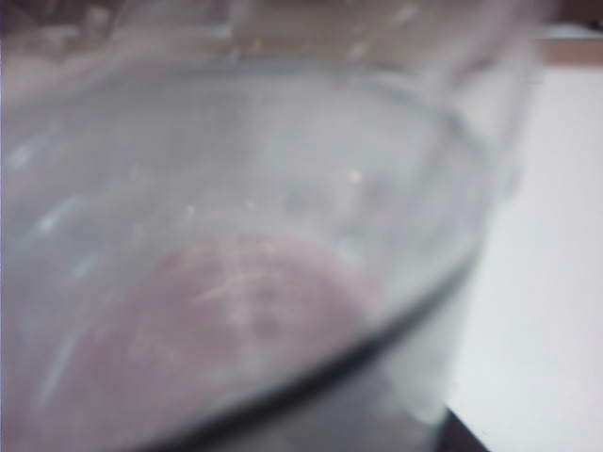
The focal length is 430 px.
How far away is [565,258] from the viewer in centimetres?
20.6

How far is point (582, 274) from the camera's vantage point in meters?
0.20

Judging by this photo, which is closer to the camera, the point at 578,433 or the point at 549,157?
the point at 578,433

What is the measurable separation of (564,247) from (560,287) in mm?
31

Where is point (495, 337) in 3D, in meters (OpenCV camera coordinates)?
(0.075, 0.045, 0.172)

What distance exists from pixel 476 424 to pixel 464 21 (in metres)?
0.46

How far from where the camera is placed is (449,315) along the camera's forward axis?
0.18 meters

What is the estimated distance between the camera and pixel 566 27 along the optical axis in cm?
49.4

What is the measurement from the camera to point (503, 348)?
0.17 m

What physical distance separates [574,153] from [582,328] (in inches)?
6.33

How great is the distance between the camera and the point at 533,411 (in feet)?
0.48

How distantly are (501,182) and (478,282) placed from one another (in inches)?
3.74

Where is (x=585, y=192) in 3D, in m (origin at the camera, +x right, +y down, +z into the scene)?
(0.161, -0.019, 0.249)

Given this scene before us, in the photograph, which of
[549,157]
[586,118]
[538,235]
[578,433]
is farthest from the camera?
[586,118]

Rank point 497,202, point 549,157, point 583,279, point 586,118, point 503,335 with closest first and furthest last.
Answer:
point 503,335
point 583,279
point 497,202
point 549,157
point 586,118

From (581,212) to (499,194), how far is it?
4.2 centimetres

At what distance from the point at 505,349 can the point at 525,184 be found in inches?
5.16

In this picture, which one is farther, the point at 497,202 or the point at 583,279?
the point at 497,202

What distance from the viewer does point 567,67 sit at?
425mm

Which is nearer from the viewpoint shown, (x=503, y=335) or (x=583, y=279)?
(x=503, y=335)

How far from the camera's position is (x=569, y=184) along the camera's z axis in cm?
25.7

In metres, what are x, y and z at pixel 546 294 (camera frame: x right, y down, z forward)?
(0.105, 0.030, 0.188)

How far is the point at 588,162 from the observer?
10.84 inches
